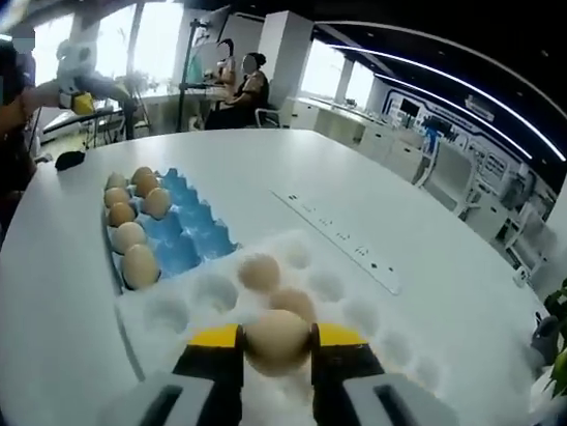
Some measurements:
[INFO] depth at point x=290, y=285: 0.201 m
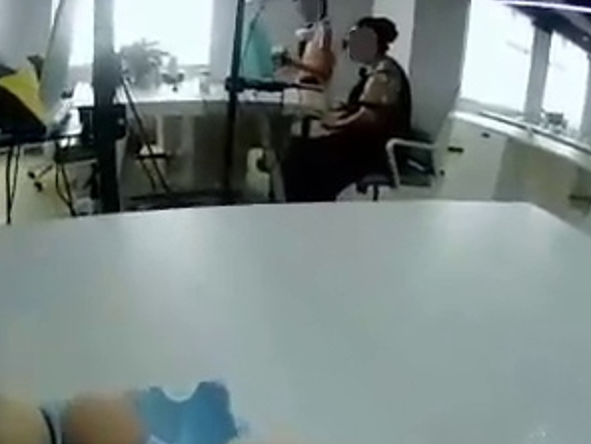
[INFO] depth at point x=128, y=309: 0.315 m
